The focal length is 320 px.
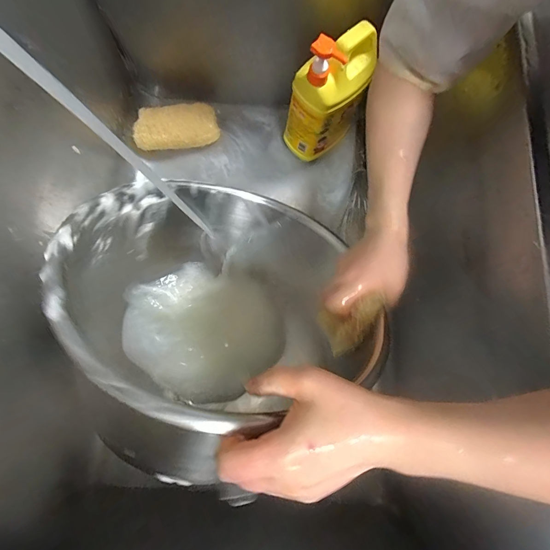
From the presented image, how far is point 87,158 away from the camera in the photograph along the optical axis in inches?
20.46

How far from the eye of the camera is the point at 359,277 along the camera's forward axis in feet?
1.221

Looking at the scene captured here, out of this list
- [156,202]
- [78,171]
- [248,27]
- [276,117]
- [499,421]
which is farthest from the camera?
[276,117]

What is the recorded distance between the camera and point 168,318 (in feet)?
1.809

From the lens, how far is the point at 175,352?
1.804 feet

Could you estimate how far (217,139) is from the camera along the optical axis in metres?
0.703

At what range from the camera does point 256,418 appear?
0.239 metres

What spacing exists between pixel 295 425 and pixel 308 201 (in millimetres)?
531

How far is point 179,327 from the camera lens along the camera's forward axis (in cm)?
55.8

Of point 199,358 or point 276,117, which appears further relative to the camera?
point 276,117

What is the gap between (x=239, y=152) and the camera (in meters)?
0.696

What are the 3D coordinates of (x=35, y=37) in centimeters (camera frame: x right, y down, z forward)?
(-35.0, -34.8, 46.7)

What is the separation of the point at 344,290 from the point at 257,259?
0.740 feet

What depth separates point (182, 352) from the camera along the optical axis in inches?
21.80

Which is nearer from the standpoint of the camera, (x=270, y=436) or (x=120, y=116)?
(x=270, y=436)

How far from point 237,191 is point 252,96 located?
34.0 centimetres

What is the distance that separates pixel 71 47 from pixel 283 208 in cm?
44.0

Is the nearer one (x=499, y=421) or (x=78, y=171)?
(x=499, y=421)

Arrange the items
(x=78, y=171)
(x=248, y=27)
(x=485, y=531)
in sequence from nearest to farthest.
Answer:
(x=485, y=531), (x=78, y=171), (x=248, y=27)

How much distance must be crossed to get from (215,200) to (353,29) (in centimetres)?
33.7

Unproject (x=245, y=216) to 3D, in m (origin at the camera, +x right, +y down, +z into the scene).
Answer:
(-0.048, -0.094, 0.515)

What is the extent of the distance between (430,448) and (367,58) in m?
0.572

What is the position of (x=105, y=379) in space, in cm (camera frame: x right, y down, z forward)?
(-11.6, 7.2, 21.9)
